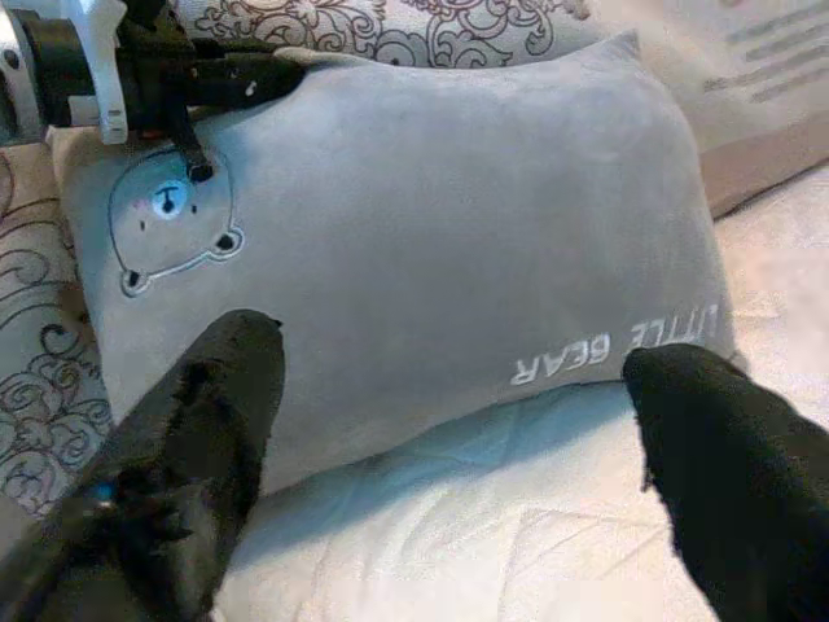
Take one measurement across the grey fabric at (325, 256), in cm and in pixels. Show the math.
True span ≈ 38.5 cm
Opposite edges: (94, 325), (693, 147)
Span in the image = sqrt((693 - 94)^2 + (325 - 147)^2) = 625 px
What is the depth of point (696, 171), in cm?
35.8
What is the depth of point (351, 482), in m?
0.350
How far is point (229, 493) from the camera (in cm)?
7.3
